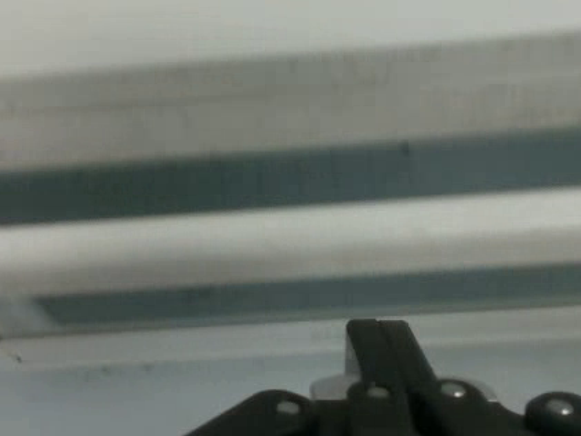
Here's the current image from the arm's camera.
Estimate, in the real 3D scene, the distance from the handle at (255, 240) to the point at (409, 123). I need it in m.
0.068

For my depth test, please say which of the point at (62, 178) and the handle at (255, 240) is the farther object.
point at (62, 178)

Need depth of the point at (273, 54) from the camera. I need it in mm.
245

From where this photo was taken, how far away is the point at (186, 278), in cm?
24.6

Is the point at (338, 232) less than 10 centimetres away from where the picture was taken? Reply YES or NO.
NO.

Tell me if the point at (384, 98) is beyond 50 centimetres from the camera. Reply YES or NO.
NO.

